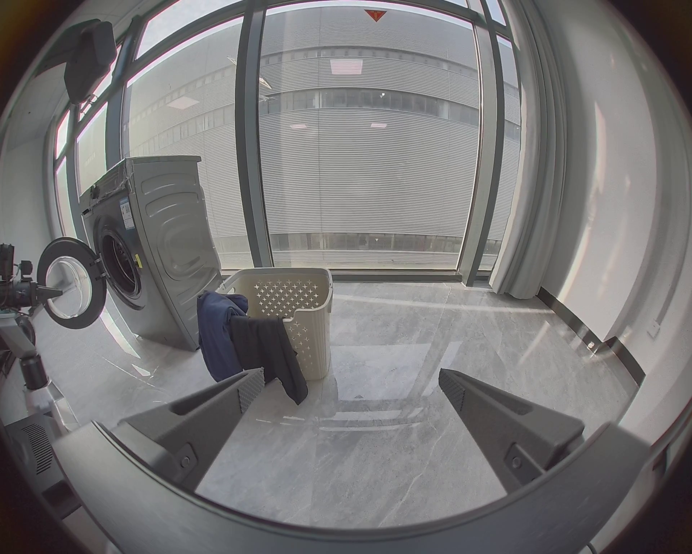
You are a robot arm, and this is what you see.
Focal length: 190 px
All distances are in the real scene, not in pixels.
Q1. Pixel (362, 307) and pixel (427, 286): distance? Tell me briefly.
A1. The distance separating pixel (362, 307) and pixel (427, 286) is roughly 536 mm.

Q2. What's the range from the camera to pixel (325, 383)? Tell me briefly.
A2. In camera coordinates, pixel (325, 383) has a depth of 637 mm.

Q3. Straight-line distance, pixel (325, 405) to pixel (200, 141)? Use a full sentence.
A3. The vector from pixel (325, 405) to pixel (200, 141) has a length of 1664 mm.

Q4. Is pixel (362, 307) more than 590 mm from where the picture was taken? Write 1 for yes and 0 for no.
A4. 1

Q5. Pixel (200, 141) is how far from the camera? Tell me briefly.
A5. Along the camera's viewing axis, pixel (200, 141) is 885 mm out.

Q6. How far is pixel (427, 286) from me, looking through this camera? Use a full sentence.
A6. Relative to the camera, pixel (427, 286) sits at a depth of 1256 mm.

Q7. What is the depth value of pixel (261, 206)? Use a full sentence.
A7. The estimated depth of pixel (261, 206) from the camera is 1109 mm.

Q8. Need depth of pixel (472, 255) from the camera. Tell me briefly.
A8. The distance between the lens and pixel (472, 255) is 1166 mm.

